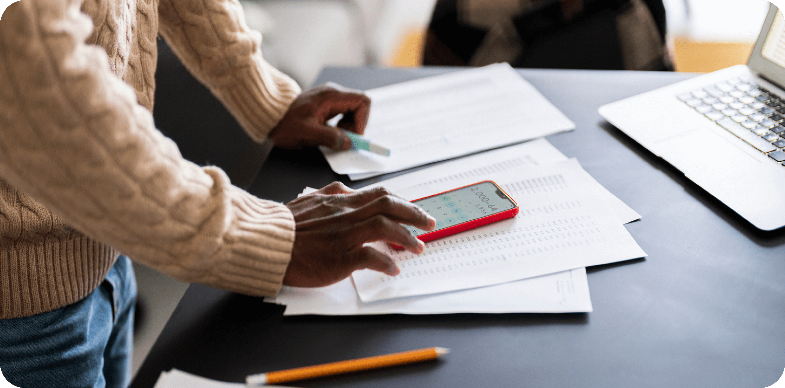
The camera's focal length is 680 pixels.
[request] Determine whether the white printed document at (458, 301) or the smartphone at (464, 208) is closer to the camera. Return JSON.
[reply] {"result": "white printed document"}
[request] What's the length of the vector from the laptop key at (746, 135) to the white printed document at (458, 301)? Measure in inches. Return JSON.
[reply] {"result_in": 16.0}
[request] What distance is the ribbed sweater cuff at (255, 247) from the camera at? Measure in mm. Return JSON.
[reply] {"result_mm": 608}
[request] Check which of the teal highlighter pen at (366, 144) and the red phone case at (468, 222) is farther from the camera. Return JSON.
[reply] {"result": "teal highlighter pen"}
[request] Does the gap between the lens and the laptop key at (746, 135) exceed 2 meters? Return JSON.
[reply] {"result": false}
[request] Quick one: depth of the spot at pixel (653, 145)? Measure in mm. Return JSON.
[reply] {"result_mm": 796}
